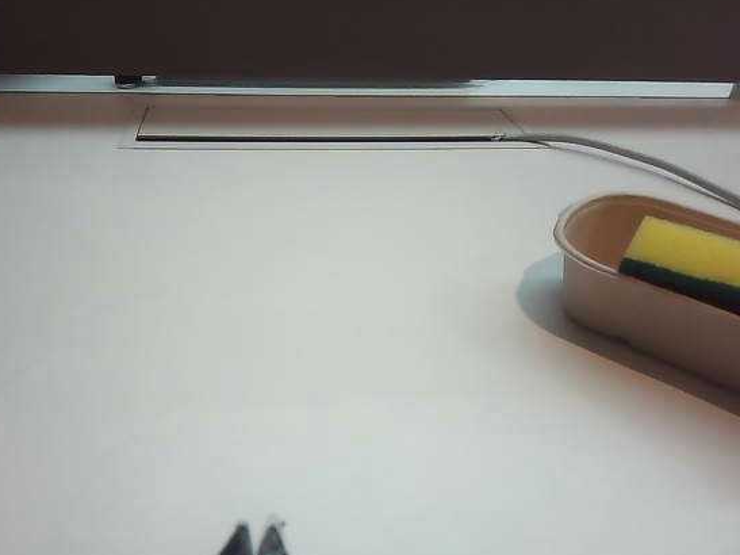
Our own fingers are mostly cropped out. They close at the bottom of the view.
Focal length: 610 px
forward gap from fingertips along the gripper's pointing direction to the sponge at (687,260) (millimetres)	210
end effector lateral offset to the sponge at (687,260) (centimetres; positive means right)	18.6
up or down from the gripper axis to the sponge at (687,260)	down
